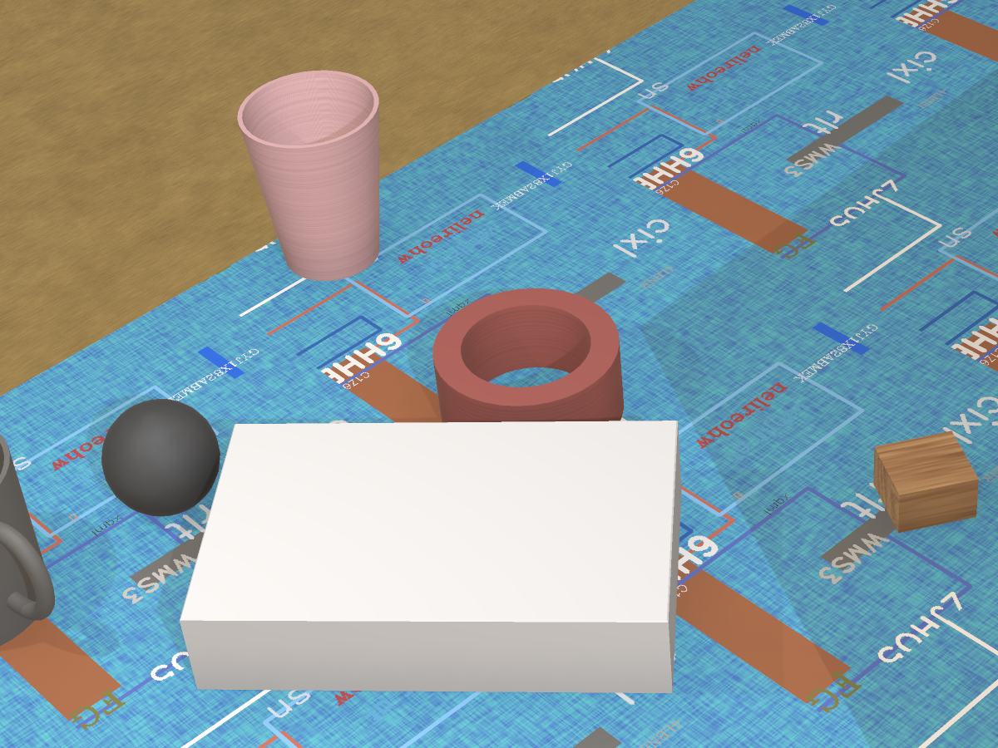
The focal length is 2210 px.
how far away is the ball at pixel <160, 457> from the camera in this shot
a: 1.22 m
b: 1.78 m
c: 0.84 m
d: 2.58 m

a

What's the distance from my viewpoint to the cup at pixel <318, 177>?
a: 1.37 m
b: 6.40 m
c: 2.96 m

a

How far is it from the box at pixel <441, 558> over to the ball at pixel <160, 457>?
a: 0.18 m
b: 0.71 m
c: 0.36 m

a

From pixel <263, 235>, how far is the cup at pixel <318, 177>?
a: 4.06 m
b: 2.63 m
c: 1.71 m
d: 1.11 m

c

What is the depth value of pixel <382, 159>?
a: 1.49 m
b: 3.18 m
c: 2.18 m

b

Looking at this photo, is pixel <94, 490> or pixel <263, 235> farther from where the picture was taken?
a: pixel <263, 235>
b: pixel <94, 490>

a

